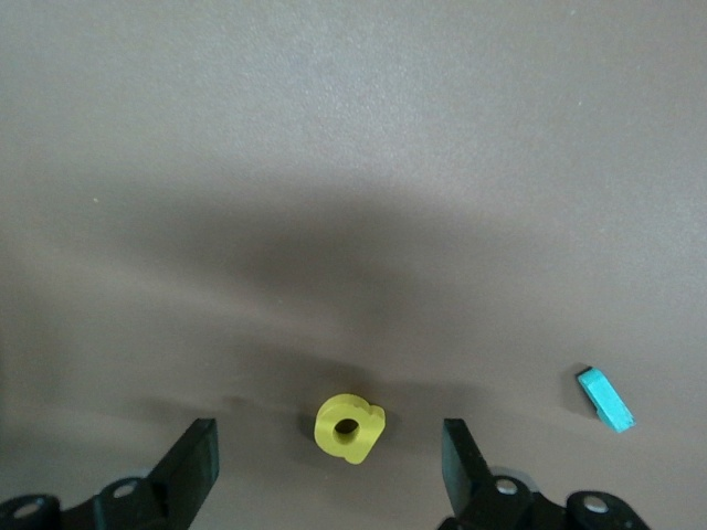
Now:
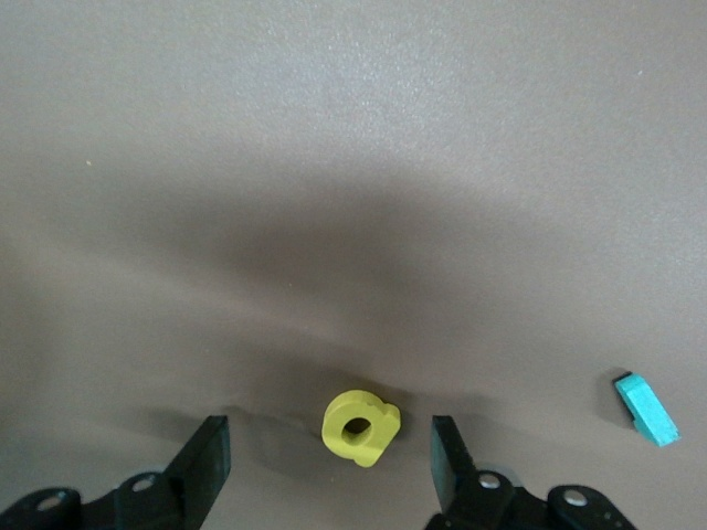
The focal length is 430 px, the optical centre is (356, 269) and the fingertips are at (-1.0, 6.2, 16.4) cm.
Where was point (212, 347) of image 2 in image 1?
[211, 345]
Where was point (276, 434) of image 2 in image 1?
[270, 428]
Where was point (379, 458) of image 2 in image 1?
[367, 456]
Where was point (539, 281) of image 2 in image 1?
[505, 287]
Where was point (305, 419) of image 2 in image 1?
[298, 412]
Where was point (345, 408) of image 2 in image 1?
[334, 410]
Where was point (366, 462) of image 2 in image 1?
[355, 459]
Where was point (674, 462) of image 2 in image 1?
[633, 446]
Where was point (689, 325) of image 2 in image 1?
[640, 322]
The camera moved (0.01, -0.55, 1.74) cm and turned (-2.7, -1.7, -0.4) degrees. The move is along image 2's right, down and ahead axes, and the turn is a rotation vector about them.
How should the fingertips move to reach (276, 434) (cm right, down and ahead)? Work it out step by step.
In image 1: (270, 428)
Lens distortion: small
Corrected for the turn = (270, 428) rotated by (2.7, 1.7, 0.4) degrees = (283, 404)
Disparity in y = 404 - 434 = -30 px
Pixels from centre = 404 - 269 = 135 px
Depth = (focal length × move down - pixels from centre × move ahead) / disparity = (430 × (-0.55) - 135 × 1.74) / (-30) = (-236.5 - 234.9) / (-30) = -471.4 / (-30) = 15.7 cm
Right of the camera = (x - centre x) × depth / focal length = (276 - 356) × 15.7 / 430 = -2.9 cm
Down from the camera = (y - centre y) × depth / focal length = (434 - 269) × 15.7 / 430 = 6.0 cm
From the fingertips = (right, down, depth) - fingertips = (-2.9, 6.0, 15.7) - (-1.0, 6.2, 16.4) = (-1.9, -0.2, -0.7) cm
Between the fingers? yes
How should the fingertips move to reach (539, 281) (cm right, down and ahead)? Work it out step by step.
In image 1: (505, 287)
Lens distortion: small
Corrected for the turn = (505, 287) rotated by (2.7, 1.7, 0.4) degrees = (519, 268)
Disparity in x = 519 - 539 = -20 px
Pixels from centre = 519 - 356 = 163 px
Depth = (focal length × move right - pixels from centre × move ahead) / disparity = (430 × 0.01 - 163 × 1.74) / (-20) = (4.3 - 283.62) / (-20) = -279.32 / (-20) = 14.0 cm
Right of the camera = (x - centre x) × depth / focal length = (539 - 356) × 14.0 / 430 = 6.0 cm
Down from the camera = (y - centre y) × depth / focal length = (281 - 269) × 14.0 / 430 = 0.4 cm
From the fingertips = (right, down, depth) - fingertips = (6.0, 0.4, 14.0) - (-1.0, 6.2, 16.4) = (7.0, -5.8, -2.4) cm
Between the fingers? no
